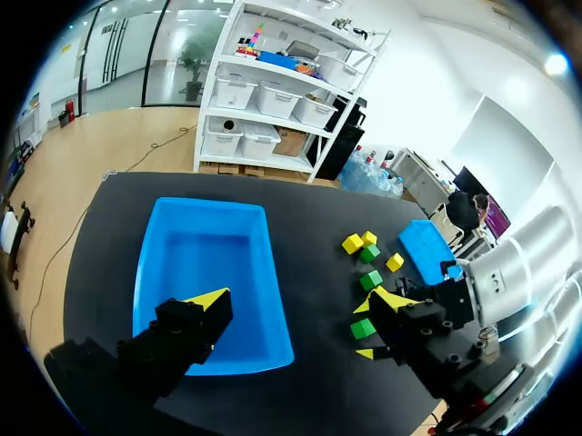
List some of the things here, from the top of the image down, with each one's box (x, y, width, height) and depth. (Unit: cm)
1. white metal shelf: [218, 54, 134, 46]; 106.1 cm
2. white storage bin: [316, 55, 47, 37]; 112.9 cm
3. white storage bin: [216, 74, 42, 35]; 107.2 cm
4. white storage bin: [257, 81, 45, 38]; 120.4 cm
5. white storage bin: [293, 96, 45, 33]; 136.7 cm
6. white metal shelf: [206, 96, 126, 42]; 123.3 cm
7. white storage bin: [205, 116, 39, 40]; 133.9 cm
8. white storage bin: [241, 122, 40, 38]; 144.5 cm
9. cardboard box: [273, 126, 33, 31]; 169.7 cm
10. white metal shelf: [199, 144, 114, 29]; 182.1 cm
11. large blue plastic tray: [133, 198, 161, 178]; 27.1 cm
12. large blue plastic tray: [399, 220, 64, 65]; 44.7 cm
13. yellow cube: [361, 231, 16, 17]; 42.5 cm
14. yellow cube: [342, 233, 22, 21]; 40.0 cm
15. green cube: [359, 244, 21, 19]; 40.4 cm
16. yellow cube: [386, 253, 18, 19]; 41.3 cm
17. green cube: [359, 270, 24, 22]; 34.7 cm
18. green cube: [350, 318, 26, 22]; 26.5 cm

